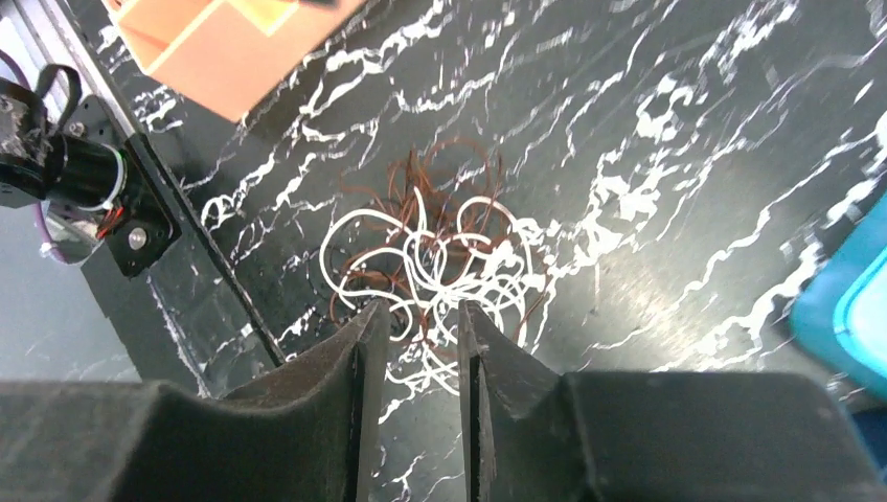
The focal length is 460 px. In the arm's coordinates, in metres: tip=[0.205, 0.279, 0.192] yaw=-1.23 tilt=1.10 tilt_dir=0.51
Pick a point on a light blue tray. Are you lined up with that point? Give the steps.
Light blue tray: pixel (839, 311)
Where the gripper would land if lowered vertically: (508, 327)
Offset right in the picture ≈ 0.168 m
Offset up in the picture ≈ 0.002 m
Picture right, in the arm's axes = (cos(yaw), sin(yaw)) = (cos(-1.23), sin(-1.23)) = (0.334, -0.942)
Picture up, in the arm's axes = (-sin(yaw), cos(yaw)) = (0.942, 0.334)
Move = offset right · picture right + offset up · picture up = 0.168 · (0.334, -0.942) + 0.002 · (0.942, 0.334) = (0.058, -0.158) m
Target = tip + move = (0.205, 0.279) + (0.058, -0.158) = (0.263, 0.121) m
Distance to move = √(0.058² + (-0.158)²) = 0.168 m
Lined up (within 0.02 m)? 0.168 ≥ 0.02, so no
